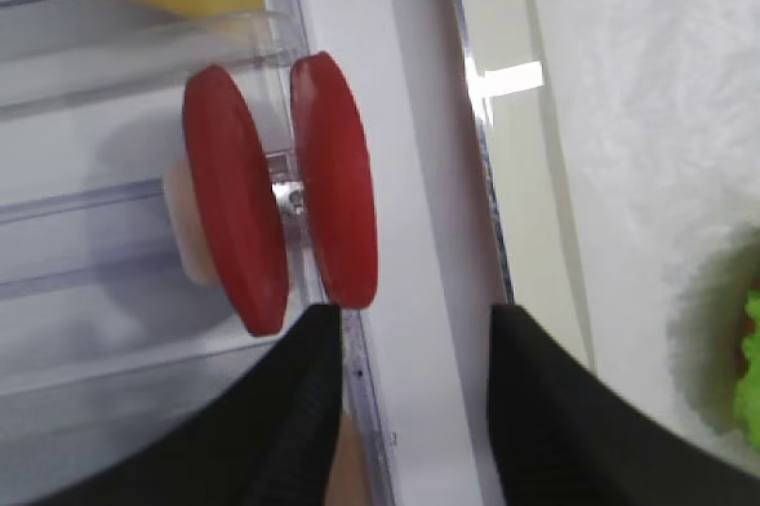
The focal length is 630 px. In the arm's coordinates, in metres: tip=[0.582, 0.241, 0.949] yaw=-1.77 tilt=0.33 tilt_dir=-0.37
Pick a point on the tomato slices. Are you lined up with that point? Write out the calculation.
Tomato slices: at (239, 200)
Spot straight below the gripper: (395, 257)
Error right in the image ≈ -0.047 m
Error up in the image ≈ 0.026 m
Image right, in the arm's axes = (cos(yaw), sin(yaw)) = (cos(-1.77), sin(-1.77)) = (-0.198, -0.980)
Image up, in the arm's axes = (-sin(yaw), cos(yaw)) = (0.980, -0.198)
Move = error right × image right + error up × image up = -0.047 × (-0.198, -0.980) + 0.026 × (0.980, -0.198) = (0.035, 0.041) m
Target = tip + move = (0.582, 0.241) + (0.035, 0.041) = (0.617, 0.282) m
Length of the move = √(0.035² + 0.041²) = 0.054 m
Lined up (within 0.02 m)? 0.054 ≥ 0.02, so no
